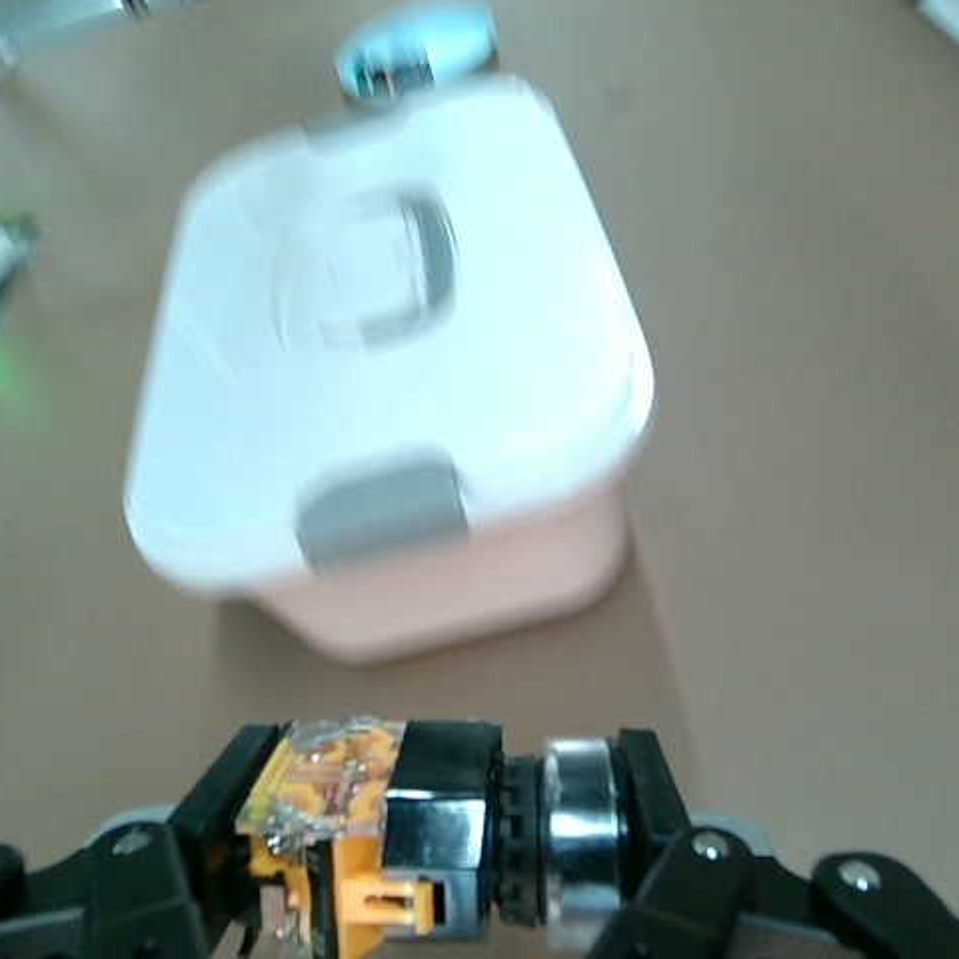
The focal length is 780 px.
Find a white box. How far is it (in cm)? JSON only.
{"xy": [390, 380], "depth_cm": 33.9}
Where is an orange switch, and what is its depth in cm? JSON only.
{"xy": [384, 840], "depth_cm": 11.8}
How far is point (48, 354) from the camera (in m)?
0.685
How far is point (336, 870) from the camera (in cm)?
11.7
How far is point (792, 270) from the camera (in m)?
0.535
